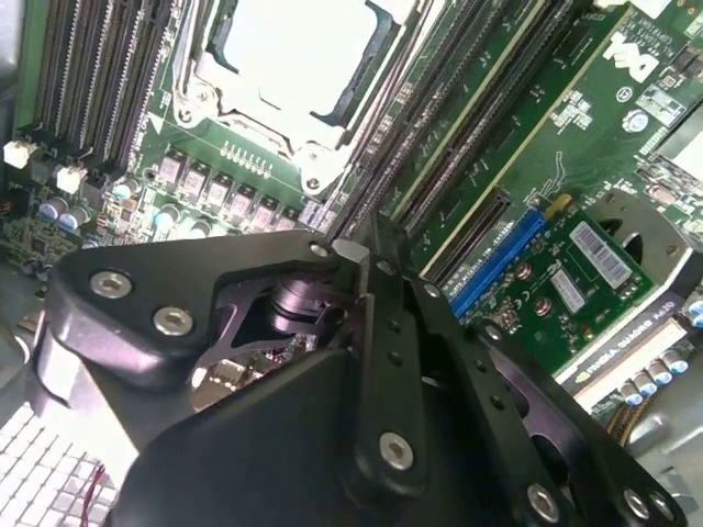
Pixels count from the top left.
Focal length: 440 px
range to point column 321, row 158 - 17 centimetres.
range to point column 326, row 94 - 16 centimetres.
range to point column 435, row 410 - 9 centimetres.
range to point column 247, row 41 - 15 centimetres.
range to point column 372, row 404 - 7 centimetres.
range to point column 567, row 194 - 17 centimetres.
